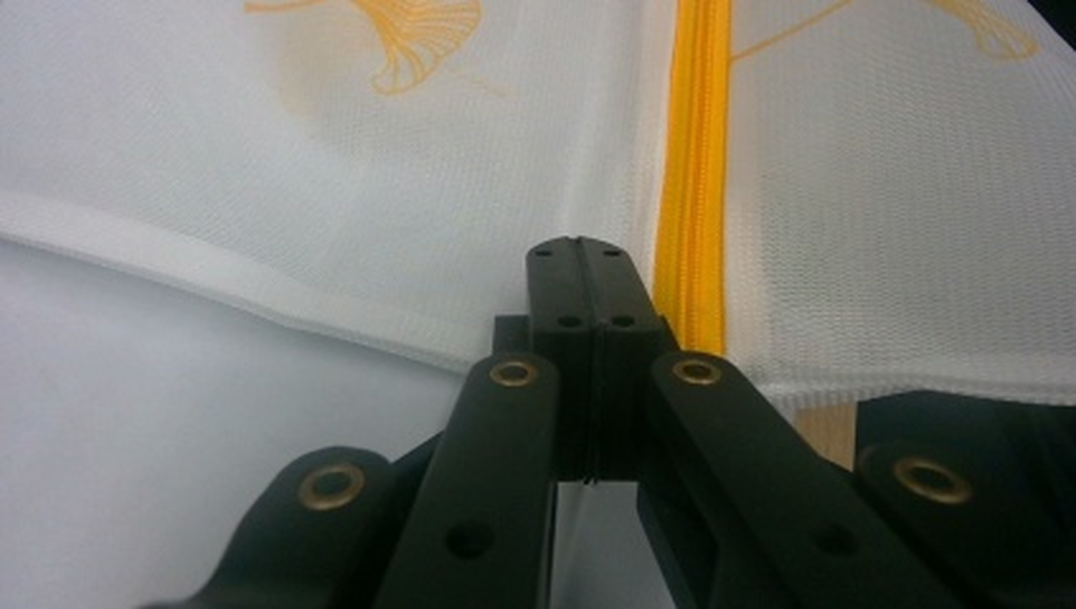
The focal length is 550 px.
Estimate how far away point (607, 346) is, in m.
0.078
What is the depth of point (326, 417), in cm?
10.3
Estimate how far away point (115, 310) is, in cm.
10.9
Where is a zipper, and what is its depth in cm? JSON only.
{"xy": [696, 153], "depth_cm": 10.9}
